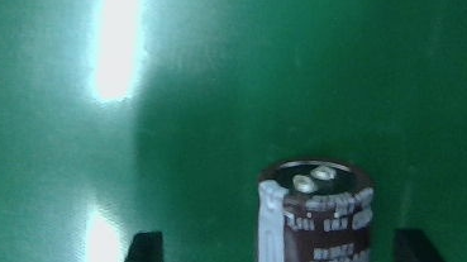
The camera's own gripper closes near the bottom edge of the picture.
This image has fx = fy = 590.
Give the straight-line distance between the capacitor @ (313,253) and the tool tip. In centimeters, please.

Approx. 1.3cm

